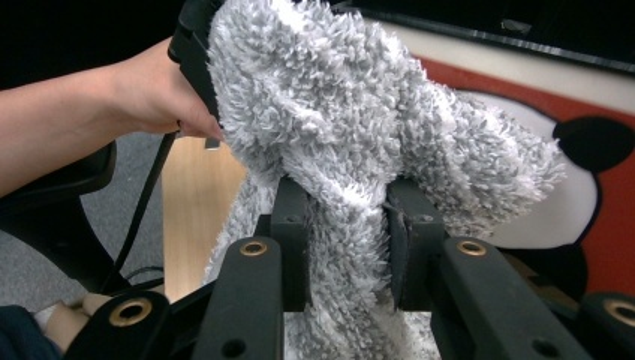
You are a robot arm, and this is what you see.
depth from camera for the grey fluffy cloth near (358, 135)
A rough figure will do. Estimated at 85 millimetres.
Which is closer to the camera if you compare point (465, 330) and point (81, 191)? The nearer one is point (465, 330).
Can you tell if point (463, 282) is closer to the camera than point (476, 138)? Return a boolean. true
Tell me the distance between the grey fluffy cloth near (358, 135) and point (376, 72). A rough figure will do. approx 16 millimetres
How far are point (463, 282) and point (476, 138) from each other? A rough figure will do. My estimate is 39 millimetres.
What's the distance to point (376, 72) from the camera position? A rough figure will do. Approximately 82 millimetres.
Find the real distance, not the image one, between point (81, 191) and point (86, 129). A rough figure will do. Looks like 92 millimetres.
